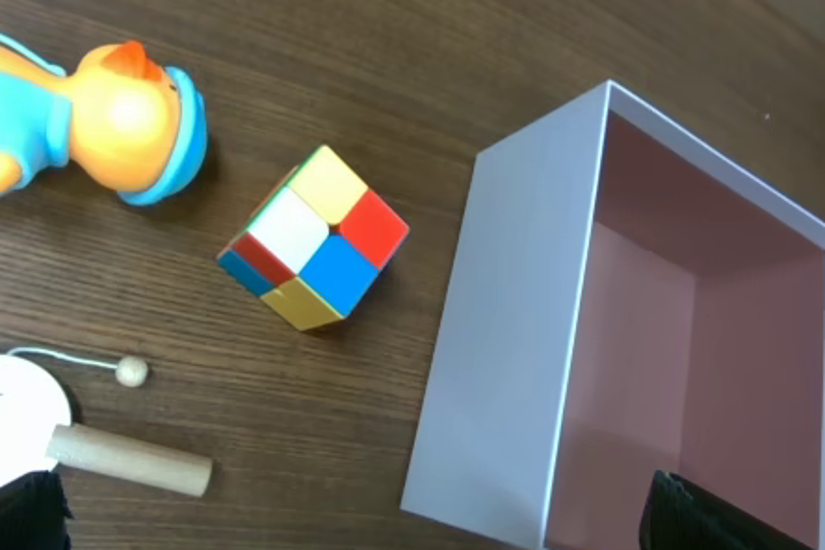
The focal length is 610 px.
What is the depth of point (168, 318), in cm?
25.0
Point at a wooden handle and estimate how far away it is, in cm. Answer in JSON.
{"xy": [125, 458], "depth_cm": 21.9}
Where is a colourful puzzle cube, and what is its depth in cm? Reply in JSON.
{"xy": [307, 257], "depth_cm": 22.7}
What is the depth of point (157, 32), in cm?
26.8
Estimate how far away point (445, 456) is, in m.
0.26
